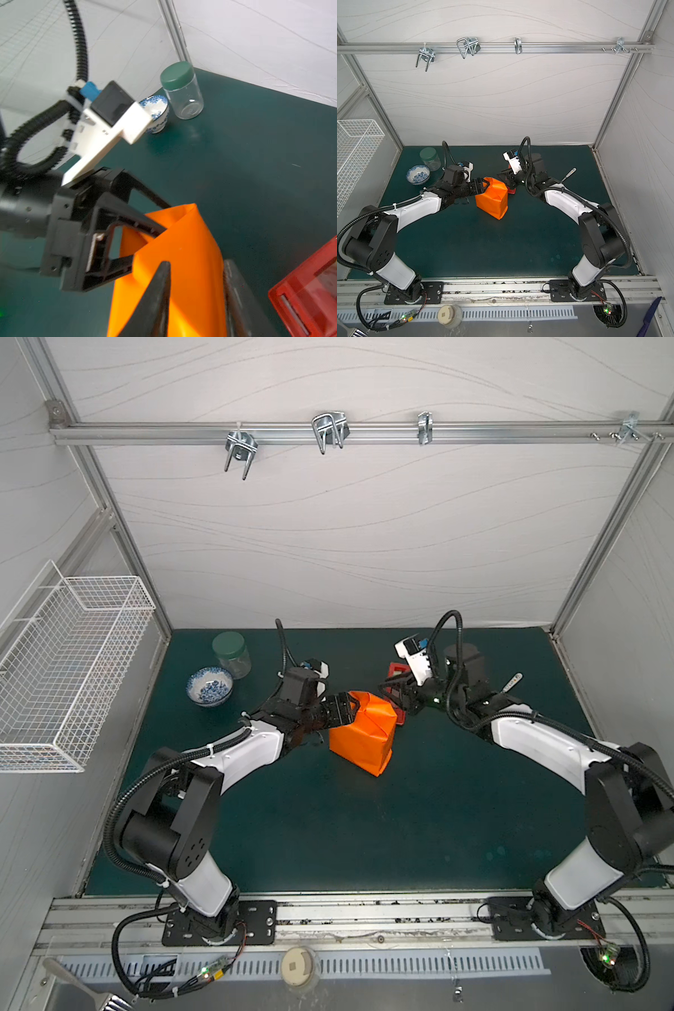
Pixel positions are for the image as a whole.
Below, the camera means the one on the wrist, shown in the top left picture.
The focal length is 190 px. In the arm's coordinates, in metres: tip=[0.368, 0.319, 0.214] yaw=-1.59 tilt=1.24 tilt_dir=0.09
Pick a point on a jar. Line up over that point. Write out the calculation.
Jar: pixel (186, 99)
Going straight down, the gripper lands at: (238, 319)
Gap right in the picture ≈ -0.055 m
Gap up in the picture ≈ 0.394 m
Picture right, in the arm's axes = (cos(yaw), sin(yaw)) = (cos(-1.59), sin(-1.59)) = (-0.019, -1.000)
Picture up, in the arm's axes = (-sin(yaw), cos(yaw)) = (1.000, -0.019)
Move = gap right × picture right + gap up × picture up = -0.055 × (-0.019, -1.000) + 0.394 × (1.000, -0.019) = (0.395, 0.048) m
Target = tip + move = (0.368, 0.319) + (0.395, 0.048) = (0.763, 0.367) m
Length of the move = √(0.395² + 0.048²) = 0.398 m
Already lined up (within 0.02 m)? 0.398 ≥ 0.02, so no
